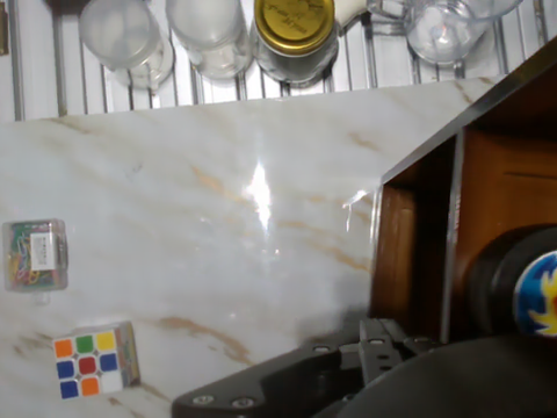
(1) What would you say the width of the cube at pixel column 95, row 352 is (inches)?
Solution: 2.8 inches
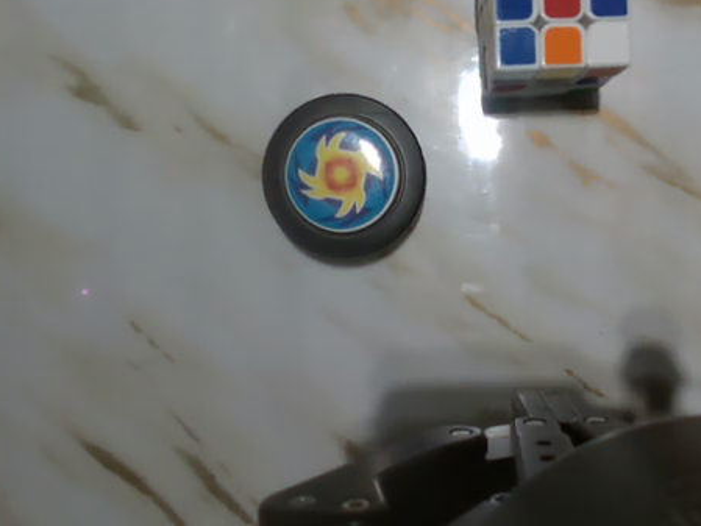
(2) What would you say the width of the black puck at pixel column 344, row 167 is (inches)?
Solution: 2.8 inches
